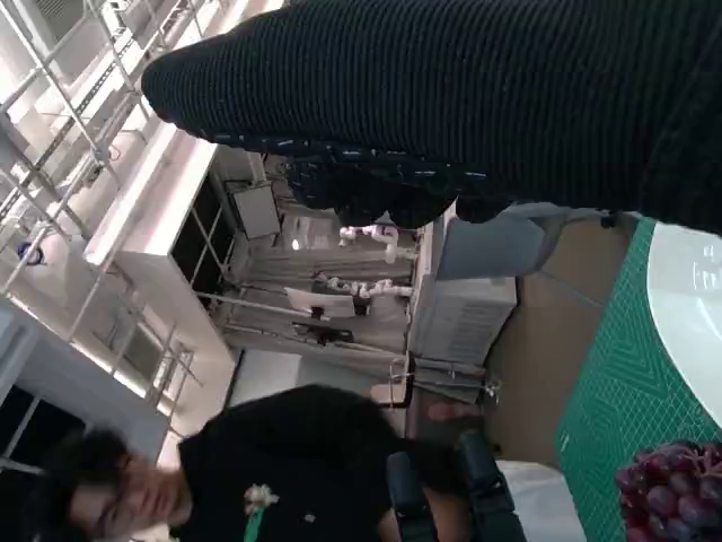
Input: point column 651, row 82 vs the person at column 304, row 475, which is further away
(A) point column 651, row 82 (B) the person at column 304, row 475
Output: B
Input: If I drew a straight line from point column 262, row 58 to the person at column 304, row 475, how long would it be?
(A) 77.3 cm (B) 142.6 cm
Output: A
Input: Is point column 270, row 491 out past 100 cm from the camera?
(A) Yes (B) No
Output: B
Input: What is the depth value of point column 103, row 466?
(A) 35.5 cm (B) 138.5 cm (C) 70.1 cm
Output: C
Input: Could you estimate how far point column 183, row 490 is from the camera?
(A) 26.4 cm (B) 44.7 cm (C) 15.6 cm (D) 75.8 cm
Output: D
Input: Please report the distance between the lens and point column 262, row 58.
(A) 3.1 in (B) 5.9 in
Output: A
